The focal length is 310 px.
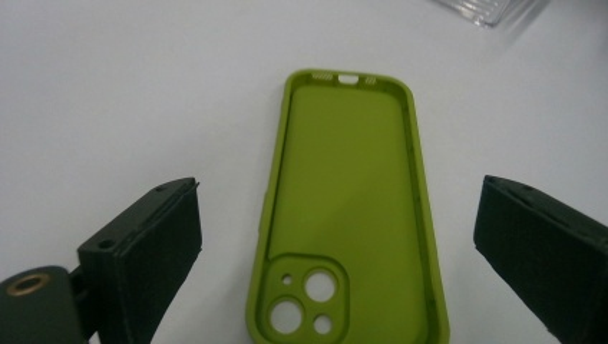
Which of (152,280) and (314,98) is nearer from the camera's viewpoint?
(152,280)

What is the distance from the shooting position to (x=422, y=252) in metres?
0.141

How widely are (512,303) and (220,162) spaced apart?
15.2cm

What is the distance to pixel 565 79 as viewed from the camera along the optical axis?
0.727ft

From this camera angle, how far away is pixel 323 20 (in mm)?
242

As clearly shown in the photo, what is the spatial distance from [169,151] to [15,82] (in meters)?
0.113

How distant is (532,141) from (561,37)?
13.0 centimetres

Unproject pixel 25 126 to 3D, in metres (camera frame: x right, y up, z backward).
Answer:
(-0.153, 0.025, -0.169)

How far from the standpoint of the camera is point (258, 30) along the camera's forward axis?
9.05 inches

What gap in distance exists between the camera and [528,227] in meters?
0.075

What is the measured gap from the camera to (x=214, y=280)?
0.132 meters

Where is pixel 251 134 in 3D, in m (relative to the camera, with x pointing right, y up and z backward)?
(-0.030, 0.022, -0.176)

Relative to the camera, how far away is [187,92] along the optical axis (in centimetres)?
19.1

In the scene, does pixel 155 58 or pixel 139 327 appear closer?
pixel 139 327

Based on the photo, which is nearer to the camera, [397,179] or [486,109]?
[397,179]

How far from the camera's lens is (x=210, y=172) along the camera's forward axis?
0.527 ft

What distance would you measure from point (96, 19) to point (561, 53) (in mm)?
351

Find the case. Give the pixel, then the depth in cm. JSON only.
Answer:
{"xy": [344, 215], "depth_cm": 15.1}
